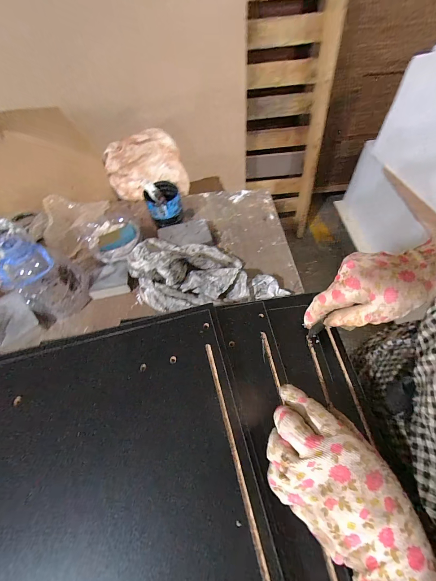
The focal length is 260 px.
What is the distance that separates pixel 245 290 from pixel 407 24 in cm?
171.0

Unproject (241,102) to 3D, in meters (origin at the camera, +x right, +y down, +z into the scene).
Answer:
(0.106, -0.859, 1.206)

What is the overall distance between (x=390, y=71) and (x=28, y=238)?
177.5cm

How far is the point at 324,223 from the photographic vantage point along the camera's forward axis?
1.71 meters

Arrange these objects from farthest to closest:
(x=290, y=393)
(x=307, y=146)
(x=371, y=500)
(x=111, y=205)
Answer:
(x=307, y=146) → (x=111, y=205) → (x=290, y=393) → (x=371, y=500)

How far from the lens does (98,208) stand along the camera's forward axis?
0.59 m

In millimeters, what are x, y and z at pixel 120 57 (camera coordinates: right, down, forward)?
(-357, -859, 971)

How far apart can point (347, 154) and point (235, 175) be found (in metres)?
0.79

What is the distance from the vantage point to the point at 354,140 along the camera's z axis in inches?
62.14

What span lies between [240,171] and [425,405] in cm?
140.2

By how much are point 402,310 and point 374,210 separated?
4.547 ft

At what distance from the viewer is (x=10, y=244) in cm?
36.5

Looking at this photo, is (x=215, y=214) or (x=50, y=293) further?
(x=215, y=214)

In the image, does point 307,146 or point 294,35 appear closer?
point 294,35

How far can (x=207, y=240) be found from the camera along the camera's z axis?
1.646 feet

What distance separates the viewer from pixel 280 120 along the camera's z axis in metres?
1.30

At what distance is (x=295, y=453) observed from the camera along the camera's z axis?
0.685ft

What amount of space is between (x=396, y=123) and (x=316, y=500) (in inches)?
59.94

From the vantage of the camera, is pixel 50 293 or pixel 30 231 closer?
pixel 50 293

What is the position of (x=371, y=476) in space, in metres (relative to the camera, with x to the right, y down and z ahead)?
(0.113, 0.138, 0.195)

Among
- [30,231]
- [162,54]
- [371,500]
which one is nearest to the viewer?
[371,500]

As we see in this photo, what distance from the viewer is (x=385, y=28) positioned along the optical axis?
1.20 metres

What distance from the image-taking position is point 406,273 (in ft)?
0.82
